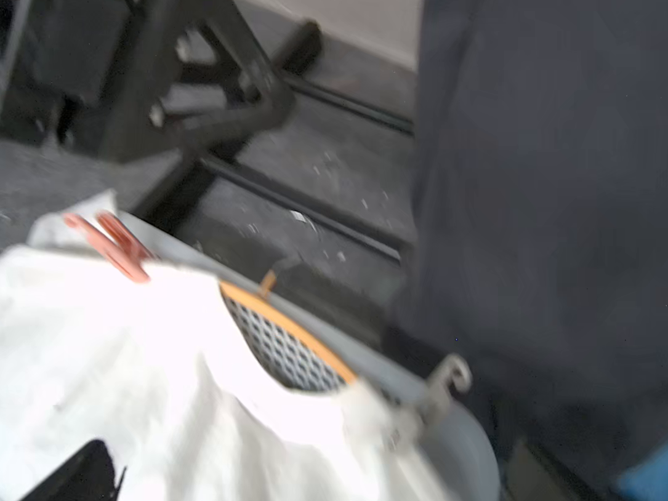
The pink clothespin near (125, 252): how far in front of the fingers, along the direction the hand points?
18.5 centimetres from the fingertips.

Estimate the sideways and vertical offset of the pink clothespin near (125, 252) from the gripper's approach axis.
Shift 13.7 centimetres left and 5.7 centimetres down.

